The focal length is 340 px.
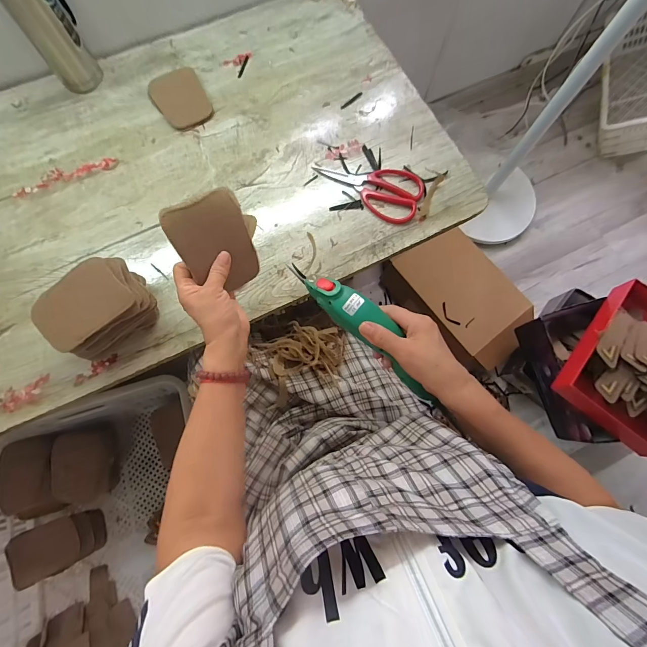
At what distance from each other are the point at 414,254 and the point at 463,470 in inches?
32.24

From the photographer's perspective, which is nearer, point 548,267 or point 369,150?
point 369,150

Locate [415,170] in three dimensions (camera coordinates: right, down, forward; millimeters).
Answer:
(164, -273, 602)

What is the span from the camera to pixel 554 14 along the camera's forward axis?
1.19 m

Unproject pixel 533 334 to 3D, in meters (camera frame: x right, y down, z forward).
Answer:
(0.554, 0.030, 0.893)

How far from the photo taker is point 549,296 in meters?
1.10

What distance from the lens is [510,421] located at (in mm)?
356

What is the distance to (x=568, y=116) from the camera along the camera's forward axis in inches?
53.38

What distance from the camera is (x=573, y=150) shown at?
1279 mm

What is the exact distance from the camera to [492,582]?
209 mm

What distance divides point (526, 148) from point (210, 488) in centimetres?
111.3

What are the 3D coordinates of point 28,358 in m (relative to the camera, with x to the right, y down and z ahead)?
(-0.441, 0.052, 0.505)

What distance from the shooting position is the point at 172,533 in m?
0.32

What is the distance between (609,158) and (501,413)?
1.42 m

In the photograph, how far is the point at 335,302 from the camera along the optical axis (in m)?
0.39

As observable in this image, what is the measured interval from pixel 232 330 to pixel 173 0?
0.67 metres

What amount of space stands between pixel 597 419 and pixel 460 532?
0.75 m

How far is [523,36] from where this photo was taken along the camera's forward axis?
1258mm

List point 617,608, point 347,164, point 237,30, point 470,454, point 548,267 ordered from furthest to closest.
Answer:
point 548,267 → point 237,30 → point 347,164 → point 470,454 → point 617,608

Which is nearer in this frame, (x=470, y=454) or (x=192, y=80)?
(x=470, y=454)

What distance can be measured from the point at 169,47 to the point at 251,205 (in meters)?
0.40

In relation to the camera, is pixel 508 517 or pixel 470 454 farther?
pixel 470 454

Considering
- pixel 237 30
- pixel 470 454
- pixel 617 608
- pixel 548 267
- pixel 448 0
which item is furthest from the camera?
pixel 548 267
